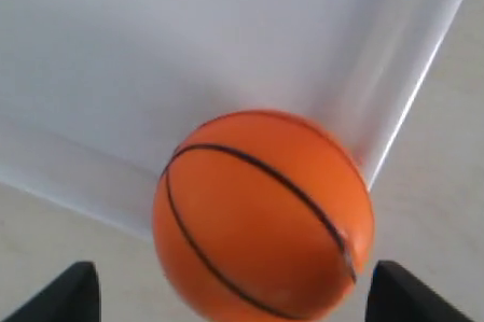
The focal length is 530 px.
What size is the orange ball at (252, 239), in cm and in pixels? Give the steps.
Actual span ≈ 5.6 cm
Edge pixels: (212, 321), (311, 123)
Span in pixels = sqrt((311 - 212)^2 + (321 - 123)^2) = 221 px
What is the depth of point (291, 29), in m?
0.167
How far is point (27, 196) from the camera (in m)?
0.191
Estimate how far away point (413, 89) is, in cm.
16.9
